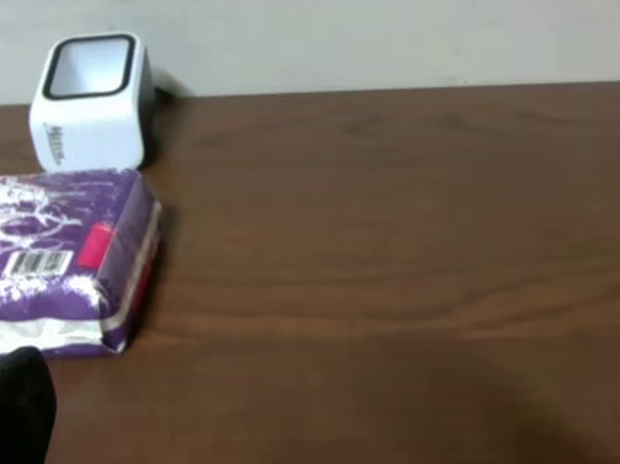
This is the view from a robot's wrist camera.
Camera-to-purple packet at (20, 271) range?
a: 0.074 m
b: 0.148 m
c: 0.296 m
c: 0.296 m
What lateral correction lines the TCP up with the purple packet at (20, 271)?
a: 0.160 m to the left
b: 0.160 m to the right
a: 0.160 m to the left
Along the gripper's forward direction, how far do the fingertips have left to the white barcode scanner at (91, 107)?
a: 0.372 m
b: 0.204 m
a: 0.372 m
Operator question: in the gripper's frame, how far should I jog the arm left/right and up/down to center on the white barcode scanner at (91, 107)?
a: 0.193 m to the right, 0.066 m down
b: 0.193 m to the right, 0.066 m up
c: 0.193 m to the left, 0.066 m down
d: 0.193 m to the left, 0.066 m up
c: 0.193 m to the left, 0.066 m down
